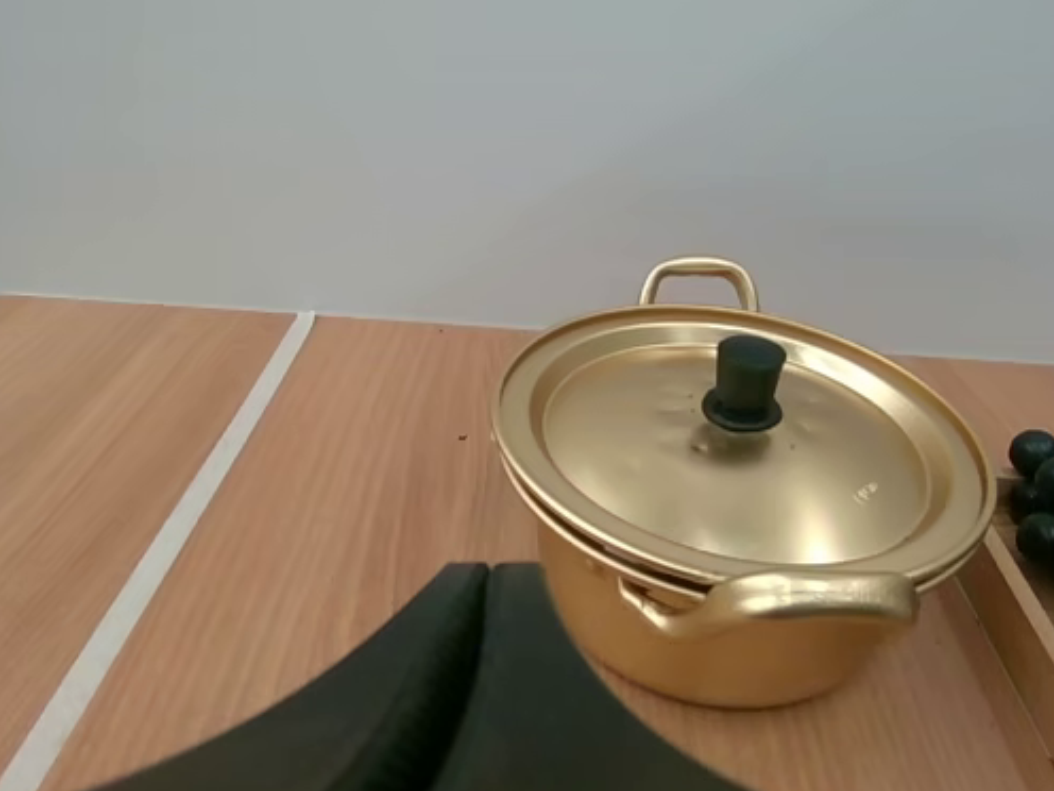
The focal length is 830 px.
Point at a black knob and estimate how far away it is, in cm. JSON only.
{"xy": [746, 381], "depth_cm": 27.0}
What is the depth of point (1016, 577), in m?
0.30
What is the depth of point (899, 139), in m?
0.44
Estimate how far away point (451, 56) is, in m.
0.41
